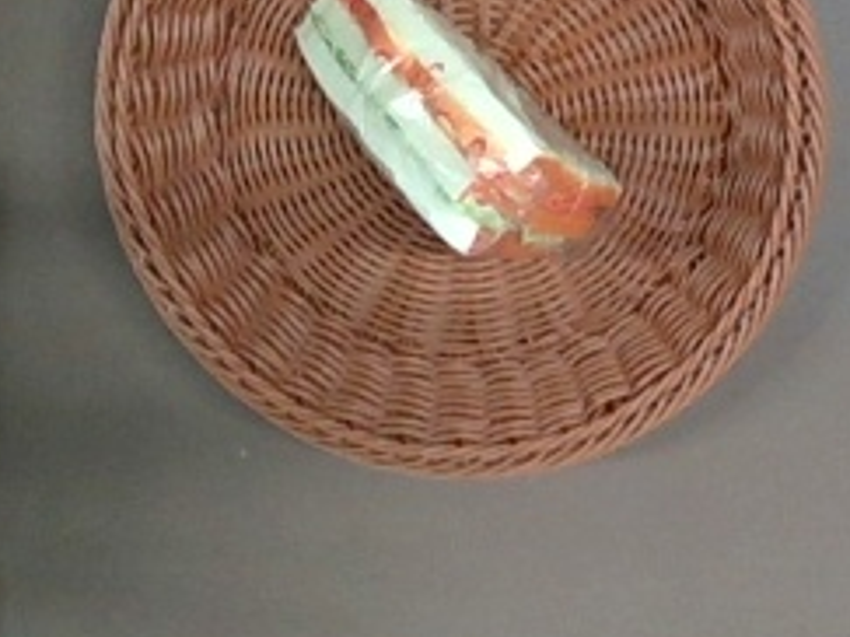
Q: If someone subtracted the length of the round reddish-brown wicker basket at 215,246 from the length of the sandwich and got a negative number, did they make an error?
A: no
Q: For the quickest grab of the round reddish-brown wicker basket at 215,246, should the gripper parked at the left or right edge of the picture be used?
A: left
